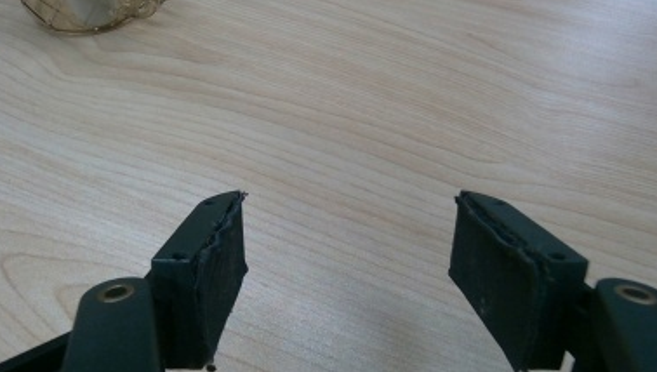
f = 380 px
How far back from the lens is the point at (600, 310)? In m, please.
Approx. 0.064 m

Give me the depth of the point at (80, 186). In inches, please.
Approx. 6.3 in

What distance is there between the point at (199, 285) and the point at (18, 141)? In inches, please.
Approx. 6.4 in

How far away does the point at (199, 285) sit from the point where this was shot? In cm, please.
Approx. 6.8 cm

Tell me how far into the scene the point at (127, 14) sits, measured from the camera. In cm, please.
Approx. 22.2 cm

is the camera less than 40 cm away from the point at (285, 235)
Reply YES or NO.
YES

